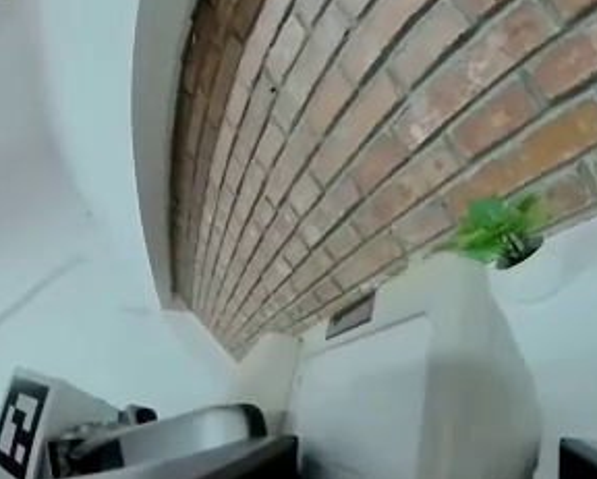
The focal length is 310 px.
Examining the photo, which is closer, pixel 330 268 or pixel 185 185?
pixel 330 268

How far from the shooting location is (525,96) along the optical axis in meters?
0.254

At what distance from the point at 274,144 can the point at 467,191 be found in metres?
0.378

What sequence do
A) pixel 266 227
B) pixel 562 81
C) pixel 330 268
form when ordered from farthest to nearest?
pixel 266 227 → pixel 330 268 → pixel 562 81

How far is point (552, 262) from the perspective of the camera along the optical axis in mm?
187

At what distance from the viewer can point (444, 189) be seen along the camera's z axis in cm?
38.0

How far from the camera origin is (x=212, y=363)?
209.8 centimetres

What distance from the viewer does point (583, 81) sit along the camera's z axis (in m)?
0.203

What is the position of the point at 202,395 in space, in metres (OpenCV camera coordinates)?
(-0.676, 0.965, 1.985)

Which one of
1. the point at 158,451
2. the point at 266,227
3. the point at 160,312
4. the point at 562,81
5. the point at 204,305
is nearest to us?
the point at 158,451

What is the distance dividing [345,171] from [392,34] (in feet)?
0.712

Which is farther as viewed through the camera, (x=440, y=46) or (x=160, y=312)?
(x=160, y=312)

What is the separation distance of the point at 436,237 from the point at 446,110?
180 millimetres

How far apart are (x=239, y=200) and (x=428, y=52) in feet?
1.951

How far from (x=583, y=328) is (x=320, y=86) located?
45.8 centimetres

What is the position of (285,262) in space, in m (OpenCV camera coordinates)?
(-0.034, 0.056, 0.815)

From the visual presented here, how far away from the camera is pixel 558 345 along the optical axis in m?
0.153

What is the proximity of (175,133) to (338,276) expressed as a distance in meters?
0.629

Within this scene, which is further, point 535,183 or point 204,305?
point 204,305

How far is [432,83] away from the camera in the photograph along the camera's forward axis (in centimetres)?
33.1

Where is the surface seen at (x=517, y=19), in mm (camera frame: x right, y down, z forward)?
(186, -228, 230)

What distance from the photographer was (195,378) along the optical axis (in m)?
2.036

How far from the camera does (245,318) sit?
135.0 centimetres
